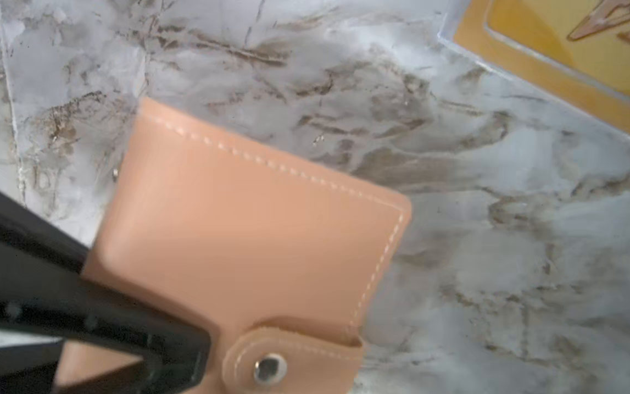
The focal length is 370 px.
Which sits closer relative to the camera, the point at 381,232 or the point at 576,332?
the point at 381,232

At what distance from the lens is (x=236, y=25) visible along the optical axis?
19.4 cm

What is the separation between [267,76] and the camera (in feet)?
0.61

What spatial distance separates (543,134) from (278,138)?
0.10 m

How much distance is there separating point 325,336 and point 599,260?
0.366ft

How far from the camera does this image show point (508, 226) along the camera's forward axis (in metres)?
0.16

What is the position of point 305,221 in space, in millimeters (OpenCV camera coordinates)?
(-3, 6, 92)

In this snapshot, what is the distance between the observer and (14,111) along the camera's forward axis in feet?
0.68

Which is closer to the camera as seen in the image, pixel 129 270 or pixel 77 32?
pixel 129 270

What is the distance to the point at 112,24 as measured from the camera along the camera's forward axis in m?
0.21

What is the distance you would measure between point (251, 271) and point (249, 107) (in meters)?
0.11

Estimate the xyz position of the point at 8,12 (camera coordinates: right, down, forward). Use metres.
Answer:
(-0.203, -0.115, 0.221)

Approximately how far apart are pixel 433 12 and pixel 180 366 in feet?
0.56

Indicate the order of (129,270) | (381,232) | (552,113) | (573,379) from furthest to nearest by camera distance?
(552,113), (573,379), (381,232), (129,270)

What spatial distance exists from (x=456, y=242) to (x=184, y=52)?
158 millimetres

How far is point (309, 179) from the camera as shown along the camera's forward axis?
0.09 meters

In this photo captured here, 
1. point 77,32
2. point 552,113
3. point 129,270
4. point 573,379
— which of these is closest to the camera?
point 129,270

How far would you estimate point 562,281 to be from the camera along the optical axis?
0.504ft

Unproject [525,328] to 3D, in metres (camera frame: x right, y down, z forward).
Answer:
(0.076, 0.047, 0.152)

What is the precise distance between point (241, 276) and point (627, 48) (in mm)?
145

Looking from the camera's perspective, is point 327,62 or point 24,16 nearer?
point 327,62

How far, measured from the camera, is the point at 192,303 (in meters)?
0.08

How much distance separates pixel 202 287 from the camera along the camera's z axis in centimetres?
8.3
